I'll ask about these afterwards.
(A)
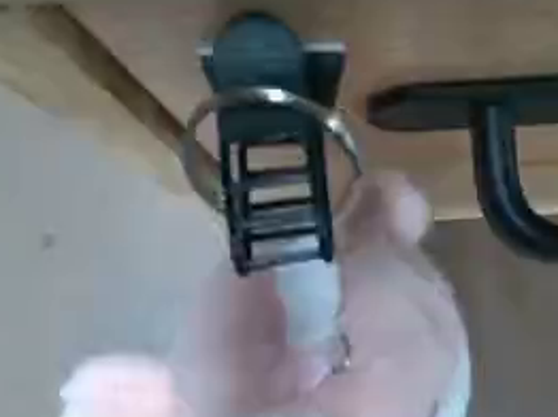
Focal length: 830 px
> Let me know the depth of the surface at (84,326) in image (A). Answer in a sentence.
The range from the camera to the surface at (84,326) in image (A) is 41.1 cm.
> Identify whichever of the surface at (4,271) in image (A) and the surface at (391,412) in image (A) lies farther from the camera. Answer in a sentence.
Ranking the surface at (4,271) in image (A) and the surface at (391,412) in image (A) by depth, the farther comes out as the surface at (4,271) in image (A).
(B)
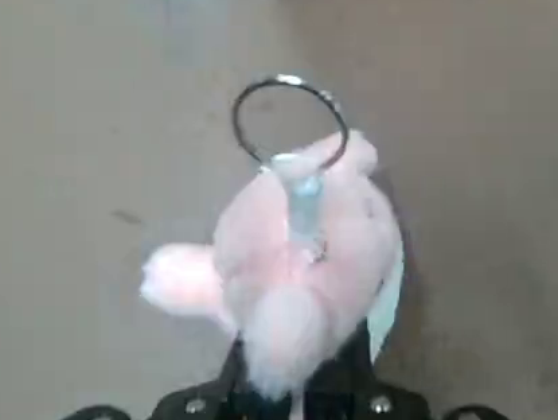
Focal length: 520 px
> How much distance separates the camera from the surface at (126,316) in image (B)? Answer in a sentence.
From where the picture was taken, the surface at (126,316) in image (B) is about 31.9 cm away.
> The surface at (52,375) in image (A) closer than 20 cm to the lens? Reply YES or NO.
NO.
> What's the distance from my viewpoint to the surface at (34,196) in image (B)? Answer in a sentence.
Looking through the camera, the surface at (34,196) in image (B) is about 33.6 cm away.
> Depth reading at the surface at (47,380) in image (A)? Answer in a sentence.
The depth of the surface at (47,380) in image (A) is 41.0 cm.
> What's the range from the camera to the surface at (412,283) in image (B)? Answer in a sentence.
The surface at (412,283) in image (B) appears at a camera distance of 30.3 cm.
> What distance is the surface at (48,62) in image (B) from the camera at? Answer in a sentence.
The surface at (48,62) in image (B) lies at roughly 34.8 cm from the camera.
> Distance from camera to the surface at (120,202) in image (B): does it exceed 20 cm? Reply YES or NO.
YES.
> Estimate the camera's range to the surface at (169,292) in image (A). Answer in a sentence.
Seen from the camera, the surface at (169,292) in image (A) lies at a depth of 41.0 cm.
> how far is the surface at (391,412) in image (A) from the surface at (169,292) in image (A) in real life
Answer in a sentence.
The actual distance between the surface at (169,292) in image (A) and the surface at (391,412) in image (A) is close to 27.7 cm.
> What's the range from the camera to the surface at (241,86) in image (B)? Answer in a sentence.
The estimated depth of the surface at (241,86) in image (B) from the camera is 33.1 cm.
